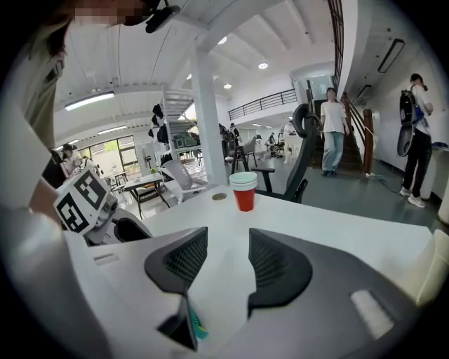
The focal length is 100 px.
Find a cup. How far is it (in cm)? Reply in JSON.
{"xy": [243, 182], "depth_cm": 25.6}
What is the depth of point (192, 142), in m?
1.50
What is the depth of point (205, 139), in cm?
140.3
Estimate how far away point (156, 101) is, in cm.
248.5
